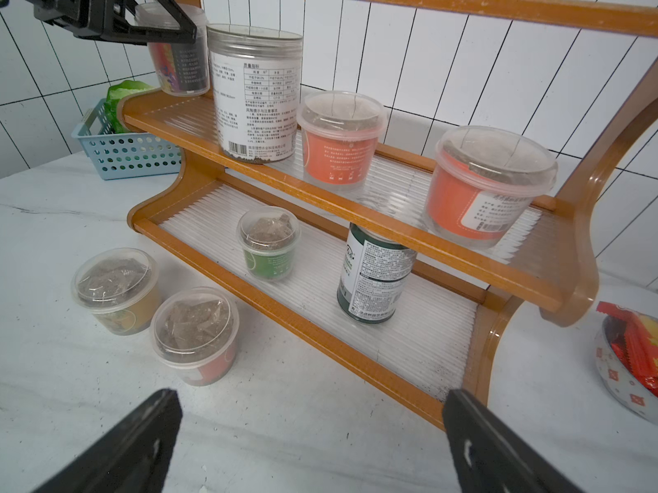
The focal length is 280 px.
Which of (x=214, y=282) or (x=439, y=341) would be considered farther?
(x=214, y=282)

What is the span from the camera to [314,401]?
27.8 cm

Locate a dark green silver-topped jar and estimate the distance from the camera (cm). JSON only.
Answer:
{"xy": [375, 277], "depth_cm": 28.1}

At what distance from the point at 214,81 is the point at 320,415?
31.0 cm

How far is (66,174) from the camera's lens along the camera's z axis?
1.693 feet

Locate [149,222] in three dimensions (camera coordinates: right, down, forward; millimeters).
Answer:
(-276, -35, 408)

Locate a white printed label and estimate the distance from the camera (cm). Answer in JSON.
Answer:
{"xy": [255, 93], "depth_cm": 23.8}

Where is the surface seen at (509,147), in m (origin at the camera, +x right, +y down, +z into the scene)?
(0.131, -0.067, 0.210)

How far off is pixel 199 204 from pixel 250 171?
0.806 ft

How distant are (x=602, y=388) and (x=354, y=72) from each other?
0.57 meters

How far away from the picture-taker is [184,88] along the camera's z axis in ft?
1.01

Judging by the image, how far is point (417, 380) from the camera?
0.30 metres

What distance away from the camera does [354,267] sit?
11.51 inches

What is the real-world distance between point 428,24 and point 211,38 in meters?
0.37

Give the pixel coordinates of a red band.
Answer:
(195, 336)

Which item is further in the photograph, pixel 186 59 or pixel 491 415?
pixel 186 59

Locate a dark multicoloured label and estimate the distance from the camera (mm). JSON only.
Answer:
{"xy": [178, 64], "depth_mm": 290}

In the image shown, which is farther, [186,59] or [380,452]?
[186,59]

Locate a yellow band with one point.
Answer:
(116,294)

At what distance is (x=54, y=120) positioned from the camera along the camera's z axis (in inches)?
21.78

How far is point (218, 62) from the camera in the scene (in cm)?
23.1

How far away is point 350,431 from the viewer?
26.3 cm

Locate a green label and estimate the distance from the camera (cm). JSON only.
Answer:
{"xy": [269, 265], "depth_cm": 33.3}
